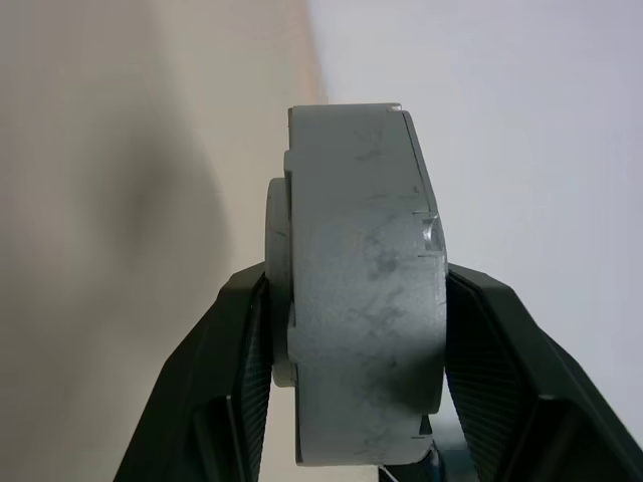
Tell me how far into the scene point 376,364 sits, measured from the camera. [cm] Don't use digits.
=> Seven centimetres
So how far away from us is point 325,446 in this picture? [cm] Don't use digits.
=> Eight centimetres
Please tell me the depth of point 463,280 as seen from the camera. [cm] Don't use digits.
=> Eight centimetres
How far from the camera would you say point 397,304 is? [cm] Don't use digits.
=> Seven centimetres
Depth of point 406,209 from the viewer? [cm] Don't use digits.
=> Eight centimetres
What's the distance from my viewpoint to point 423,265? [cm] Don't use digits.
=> Seven centimetres
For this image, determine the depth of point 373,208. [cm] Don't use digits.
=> Eight centimetres
